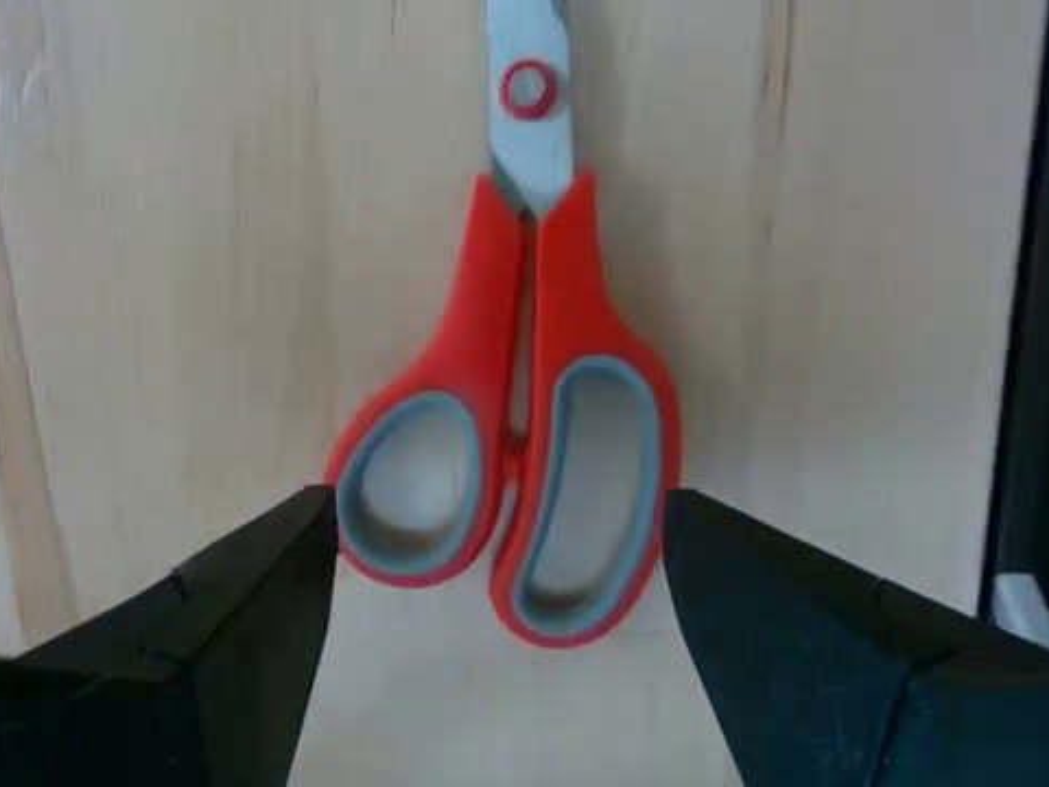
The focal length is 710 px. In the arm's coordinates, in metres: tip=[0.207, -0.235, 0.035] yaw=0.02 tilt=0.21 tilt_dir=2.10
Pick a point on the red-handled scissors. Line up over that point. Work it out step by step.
Red-handled scissors: pixel (534, 200)
Where the gripper would land: (517, 462)
Error right in the picture ≈ 0.002 m
Error up in the picture ≈ 0.052 m
Picture right, in the arm's axes = (cos(yaw), sin(yaw)) = (cos(0.02), sin(0.02)) = (1.000, 0.020)
Picture up, in the arm's axes = (-sin(yaw), cos(yaw)) = (-0.020, 1.000)
Move = error right × picture right + error up × picture up = 0.002 × (1.000, 0.020) + 0.052 × (-0.020, 1.000) = (0.001, 0.052) m
Target = tip + move = (0.207, -0.235) + (0.001, 0.052) = (0.208, -0.183) m
Distance to move = √(0.001² + 0.052²) = 0.052 m
Lined up already (within 0.02 m)? 0.052 ≥ 0.02, so no
